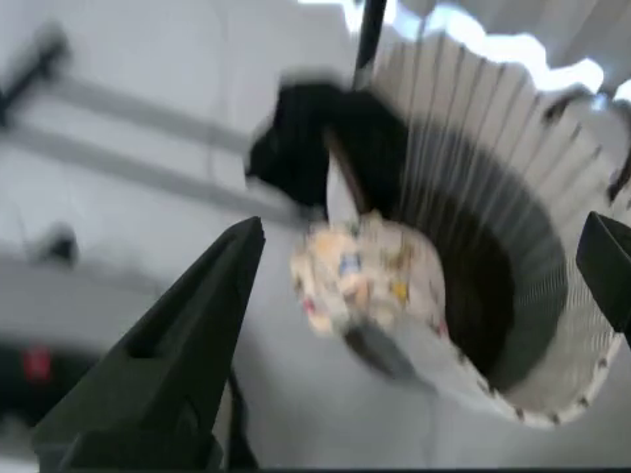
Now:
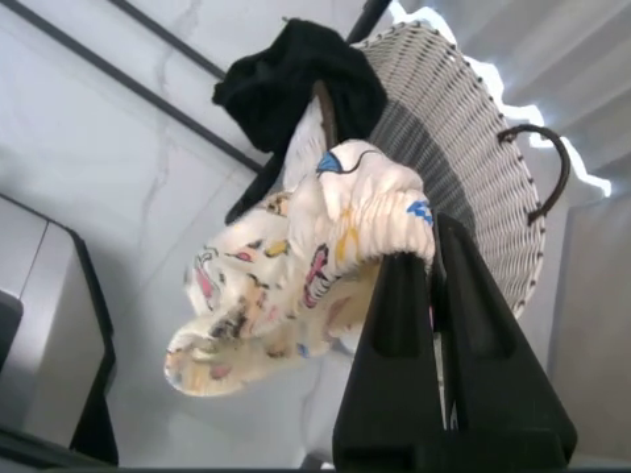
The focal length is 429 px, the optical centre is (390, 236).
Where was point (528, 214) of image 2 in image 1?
[607, 188]
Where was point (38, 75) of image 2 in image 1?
[112, 205]
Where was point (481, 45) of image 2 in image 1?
[506, 22]
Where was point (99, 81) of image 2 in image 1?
[159, 192]
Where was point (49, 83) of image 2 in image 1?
[121, 209]
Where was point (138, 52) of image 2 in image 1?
[185, 154]
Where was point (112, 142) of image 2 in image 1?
[183, 244]
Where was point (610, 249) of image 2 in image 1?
out of view
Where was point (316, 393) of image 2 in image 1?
[436, 436]
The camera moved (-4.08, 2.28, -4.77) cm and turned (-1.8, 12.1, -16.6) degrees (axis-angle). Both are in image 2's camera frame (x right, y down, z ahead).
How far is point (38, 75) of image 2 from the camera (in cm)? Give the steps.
In image 1: (112, 205)
Lens distortion: too large to triangulate
Depth by eye ≈ 75.0 cm
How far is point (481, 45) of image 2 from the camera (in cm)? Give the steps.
In image 1: (506, 22)
Lens distortion: small
With the camera's turn undone = (506, 22) rotated by (1.8, -12.1, 16.6) degrees = (471, 44)
Shift in x = 471 − 481 = -10 px
Pixels from centre = 471 − 390 = 81 px
Depth = (focal length × move right − pixels from centre × move ahead) / shift = (429 × (-4.08) − 81 × (-4.77)) / (-10) = (-1750.32 − (-386.37)) / (-10) = -1363.95 / (-10) = 136.4 cm
